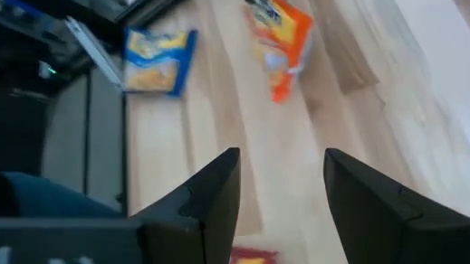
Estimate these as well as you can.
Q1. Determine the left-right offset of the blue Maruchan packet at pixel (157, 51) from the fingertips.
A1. left: 6.7 inches

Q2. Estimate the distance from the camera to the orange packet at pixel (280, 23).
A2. 10.9 inches

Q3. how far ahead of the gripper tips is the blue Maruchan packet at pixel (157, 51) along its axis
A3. 14.8 inches

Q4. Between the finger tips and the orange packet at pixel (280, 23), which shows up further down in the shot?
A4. the finger tips

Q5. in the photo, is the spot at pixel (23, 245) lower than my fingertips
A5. yes

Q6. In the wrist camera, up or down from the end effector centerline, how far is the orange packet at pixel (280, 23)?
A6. up: 1.4 inches

